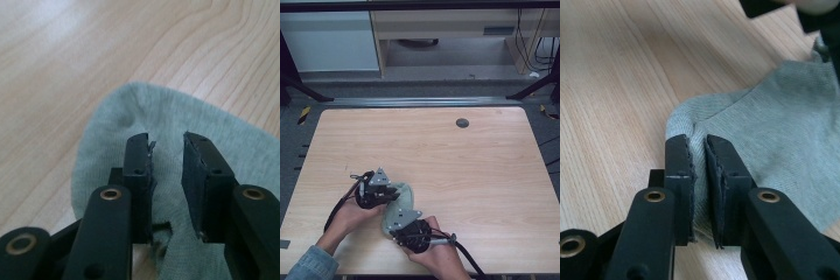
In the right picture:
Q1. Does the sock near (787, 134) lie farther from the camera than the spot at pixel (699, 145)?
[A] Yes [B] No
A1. A

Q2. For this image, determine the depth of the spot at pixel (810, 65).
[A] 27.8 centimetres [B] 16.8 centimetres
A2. B

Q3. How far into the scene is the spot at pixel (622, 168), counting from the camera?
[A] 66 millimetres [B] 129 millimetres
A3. B

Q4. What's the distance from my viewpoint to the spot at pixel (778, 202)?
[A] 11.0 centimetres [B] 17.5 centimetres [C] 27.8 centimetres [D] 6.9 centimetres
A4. D

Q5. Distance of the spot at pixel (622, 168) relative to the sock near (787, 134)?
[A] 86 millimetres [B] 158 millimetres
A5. A

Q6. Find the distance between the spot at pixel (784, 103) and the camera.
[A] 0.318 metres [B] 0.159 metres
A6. B

